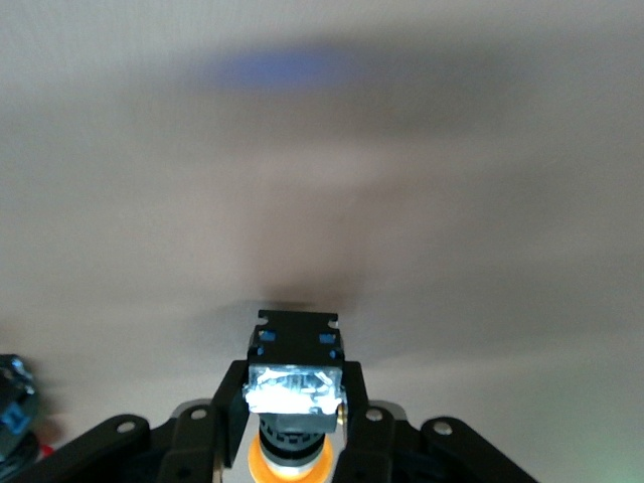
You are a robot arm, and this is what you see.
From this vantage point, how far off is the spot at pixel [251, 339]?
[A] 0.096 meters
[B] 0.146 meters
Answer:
B
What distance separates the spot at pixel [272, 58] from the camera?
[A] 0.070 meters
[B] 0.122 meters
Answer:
B
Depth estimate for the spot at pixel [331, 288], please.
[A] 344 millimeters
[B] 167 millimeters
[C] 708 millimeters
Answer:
B
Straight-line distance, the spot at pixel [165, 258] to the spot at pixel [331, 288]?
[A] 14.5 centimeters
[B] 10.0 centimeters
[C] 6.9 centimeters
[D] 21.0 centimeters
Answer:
C
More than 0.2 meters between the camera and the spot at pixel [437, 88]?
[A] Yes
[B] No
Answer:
B
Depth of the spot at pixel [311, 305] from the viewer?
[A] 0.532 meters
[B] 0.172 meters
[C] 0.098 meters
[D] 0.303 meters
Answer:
B
